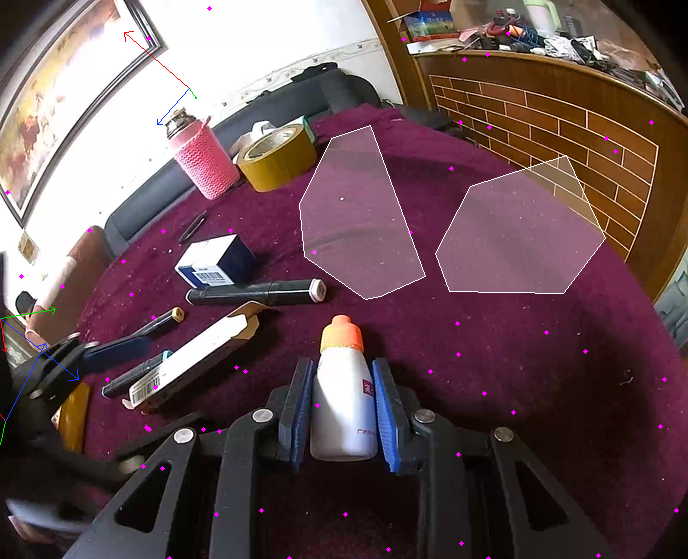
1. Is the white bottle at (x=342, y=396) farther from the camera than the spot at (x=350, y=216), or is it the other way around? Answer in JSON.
{"estimate": "spot at (x=350, y=216)"}
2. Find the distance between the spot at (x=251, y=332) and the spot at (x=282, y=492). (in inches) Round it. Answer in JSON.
{"estimate_in": 4}
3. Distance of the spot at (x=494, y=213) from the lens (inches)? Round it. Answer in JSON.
{"estimate_in": 6}
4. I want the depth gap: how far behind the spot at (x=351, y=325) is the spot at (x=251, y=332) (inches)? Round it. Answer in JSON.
{"estimate_in": 1}
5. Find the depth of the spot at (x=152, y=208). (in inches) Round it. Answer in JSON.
{"estimate_in": 46}
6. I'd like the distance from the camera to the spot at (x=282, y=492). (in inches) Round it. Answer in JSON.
{"estimate_in": 4}
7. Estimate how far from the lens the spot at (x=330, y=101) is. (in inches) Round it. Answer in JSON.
{"estimate_in": 43}
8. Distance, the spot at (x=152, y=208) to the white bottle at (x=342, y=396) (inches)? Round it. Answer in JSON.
{"estimate_in": 63}
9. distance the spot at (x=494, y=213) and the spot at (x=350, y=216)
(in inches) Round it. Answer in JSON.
{"estimate_in": 5}
